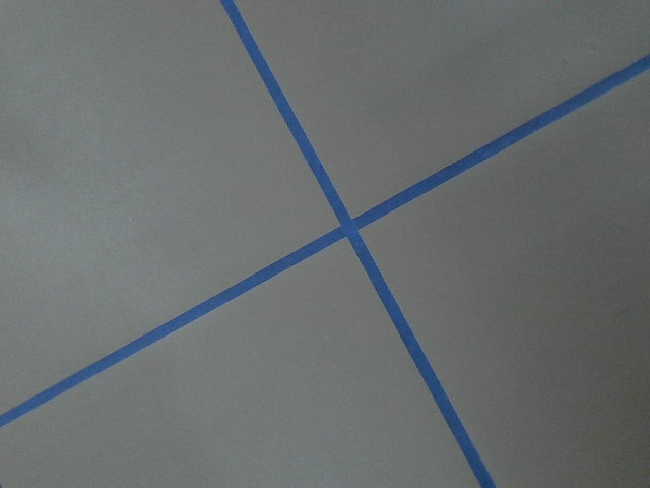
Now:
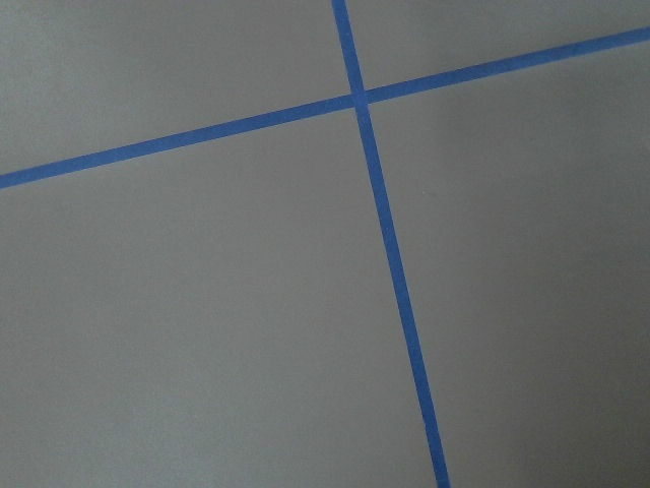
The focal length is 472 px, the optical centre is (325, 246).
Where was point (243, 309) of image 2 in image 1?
[297, 445]
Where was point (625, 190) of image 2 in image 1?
[637, 239]
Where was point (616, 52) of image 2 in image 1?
[581, 112]
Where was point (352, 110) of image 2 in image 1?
[346, 239]
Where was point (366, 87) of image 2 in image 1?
[352, 216]
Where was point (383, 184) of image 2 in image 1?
[393, 297]
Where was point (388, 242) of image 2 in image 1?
[414, 350]
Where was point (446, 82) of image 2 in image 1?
[424, 190]
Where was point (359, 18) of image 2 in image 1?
[330, 159]
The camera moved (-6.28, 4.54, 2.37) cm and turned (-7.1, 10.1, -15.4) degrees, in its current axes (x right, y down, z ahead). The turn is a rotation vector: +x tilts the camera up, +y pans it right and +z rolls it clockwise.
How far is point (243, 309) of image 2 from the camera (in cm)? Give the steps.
In image 1: (297, 445)
Lens distortion: small
With the camera's turn undone = (297, 445) rotated by (7.1, -10.1, 15.4) degrees = (171, 360)
Shift in x = 171 − 243 = -72 px
Pixels from centre = 171 − 325 = -154 px
Depth = (focal length × move right − pixels from centre × move ahead) ÷ shift = (472 × (-6.28) − (-154) × 2.37) ÷ (-72) = (-2964.16 − (-364.98)) ÷ (-72) = -2599.18 ÷ (-72) = 36.1 cm
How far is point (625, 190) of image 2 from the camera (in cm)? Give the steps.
In image 1: (637, 239)
Lens distortion: small
With the camera's turn undone = (637, 239) rotated by (7.1, -10.1, 15.4) degrees = (529, 249)
Shift in x = 529 − 625 = -96 px
Pixels from centre = 529 − 325 = 204 px
Depth = (focal length × move right − pixels from centre × move ahead) ÷ shift = (472 × (-6.28) − 204 × 2.37) ÷ (-96) = (-2964.16 − 483.48) ÷ (-96) = -3447.64 ÷ (-96) = 35.9 cm
